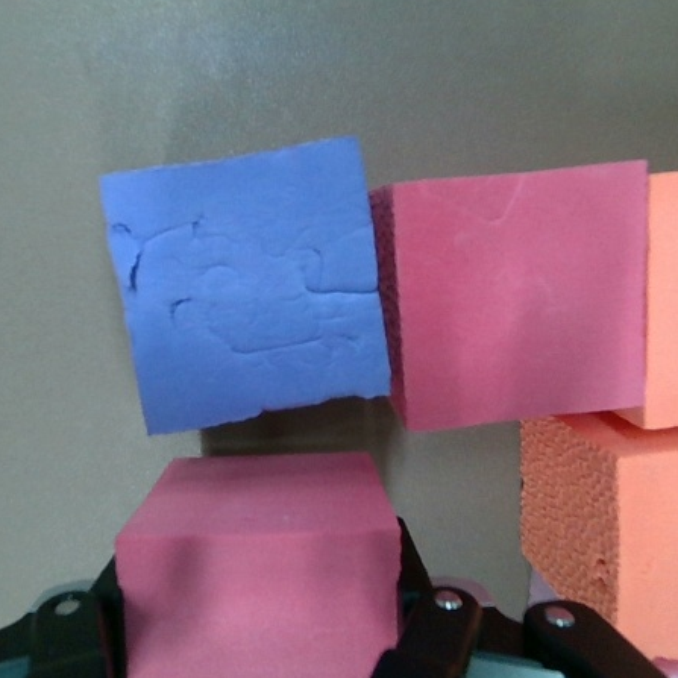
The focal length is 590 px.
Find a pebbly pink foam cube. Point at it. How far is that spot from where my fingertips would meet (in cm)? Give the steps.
Where the fingertips would meet: pixel (271, 539), depth: about 16.4 cm
Pebbly pink foam cube: pixel (261, 561), depth: about 11.6 cm
Forward = object depth - fingertip depth = 11.6 - 16.4 = -4.8 cm
Right of the fingertips: about 0.1 cm
Down from the fingertips: about -1.3 cm
Straight-line distance = sqrt(forward^2 + right^2 + down^2) = sqrt((-4.8)^2 + 0.1^2 + (-1.3)^2) = 5.0 cm
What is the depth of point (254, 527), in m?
0.120
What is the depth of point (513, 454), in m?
0.207
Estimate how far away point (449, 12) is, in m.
0.182
